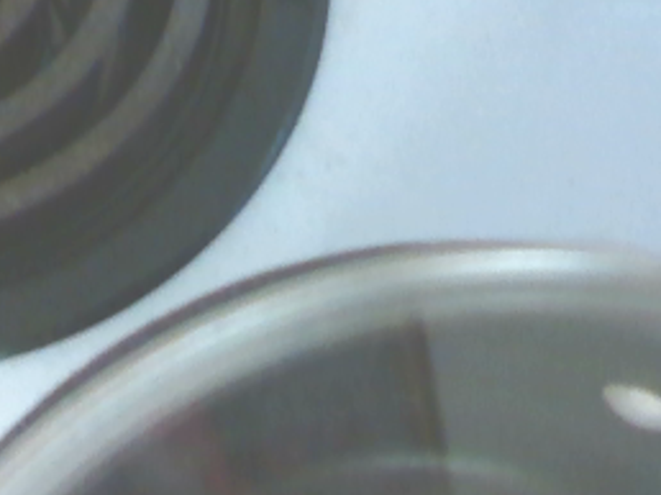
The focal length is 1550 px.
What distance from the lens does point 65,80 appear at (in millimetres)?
325

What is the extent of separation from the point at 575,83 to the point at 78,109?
0.108 metres

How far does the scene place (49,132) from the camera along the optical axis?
12.77 inches

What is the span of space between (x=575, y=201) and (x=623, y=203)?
0.010 meters

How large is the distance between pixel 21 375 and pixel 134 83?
66 millimetres

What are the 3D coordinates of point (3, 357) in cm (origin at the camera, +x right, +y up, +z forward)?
(-6.8, -2.3, 32.0)

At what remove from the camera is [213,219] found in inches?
12.84

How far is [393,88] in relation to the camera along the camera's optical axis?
34.0cm

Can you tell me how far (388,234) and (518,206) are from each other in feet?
0.094

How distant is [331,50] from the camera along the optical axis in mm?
341

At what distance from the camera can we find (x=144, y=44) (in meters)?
0.332

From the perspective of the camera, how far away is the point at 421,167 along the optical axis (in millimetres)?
336

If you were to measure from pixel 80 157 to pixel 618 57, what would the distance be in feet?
0.390

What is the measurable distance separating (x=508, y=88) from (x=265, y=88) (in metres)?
0.053

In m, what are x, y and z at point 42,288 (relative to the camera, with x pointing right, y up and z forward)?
(-0.060, -0.009, 0.321)

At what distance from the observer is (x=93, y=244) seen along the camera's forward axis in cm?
32.4

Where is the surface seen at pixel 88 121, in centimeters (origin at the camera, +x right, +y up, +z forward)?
(-5.1, 2.7, 32.7)

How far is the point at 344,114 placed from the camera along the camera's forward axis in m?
0.338
